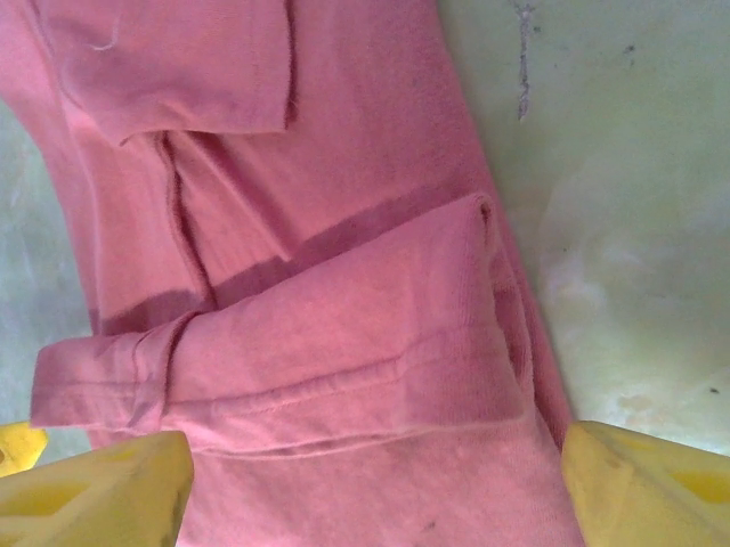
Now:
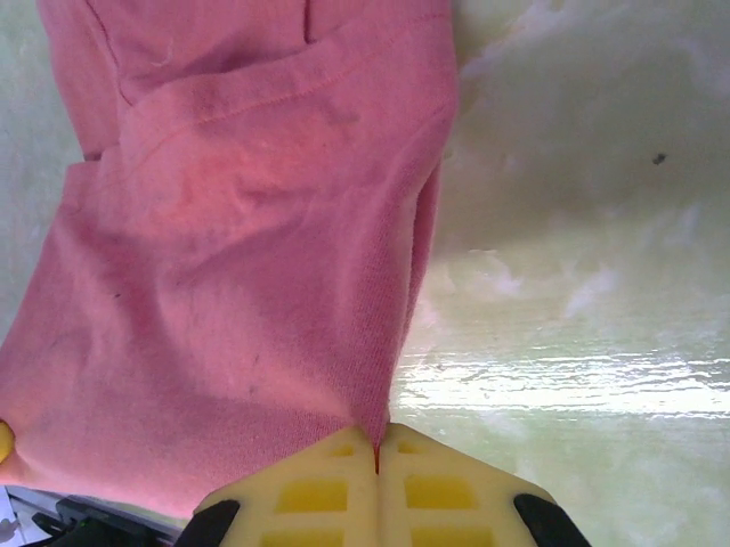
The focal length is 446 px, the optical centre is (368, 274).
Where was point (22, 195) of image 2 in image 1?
[47, 459]
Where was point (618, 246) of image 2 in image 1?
out of view
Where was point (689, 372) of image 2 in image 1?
out of view
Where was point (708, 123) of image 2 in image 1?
out of view
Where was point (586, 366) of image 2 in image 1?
out of view
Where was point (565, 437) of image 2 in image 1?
out of view
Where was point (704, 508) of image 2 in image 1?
out of view
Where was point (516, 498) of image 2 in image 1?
on the gripper
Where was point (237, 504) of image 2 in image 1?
on the gripper
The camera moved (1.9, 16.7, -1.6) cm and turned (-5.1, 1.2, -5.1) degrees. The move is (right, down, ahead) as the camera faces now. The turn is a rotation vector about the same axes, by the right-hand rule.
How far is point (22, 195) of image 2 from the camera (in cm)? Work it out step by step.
In image 1: (47, 459)
Lens distortion: small
Corrected for the turn = (47, 459) rotated by (5.1, -1.2, 5.1) degrees = (29, 388)
Disparity in y = 388 - 195 = 193 px
Pixels from centre = 388 - 274 = 114 px
Depth = (focal length * move down - pixels from centre * move ahead) / disparity = (446 * 16.7 - 114 * (-1.6)) / 193 = (7448.2 - (-182.4)) / 193 = 7630.6 / 193 = 39.5 cm
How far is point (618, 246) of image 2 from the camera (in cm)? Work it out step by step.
In image 1: out of view, so can't triangulate
Estimated depth: about 14.4 cm
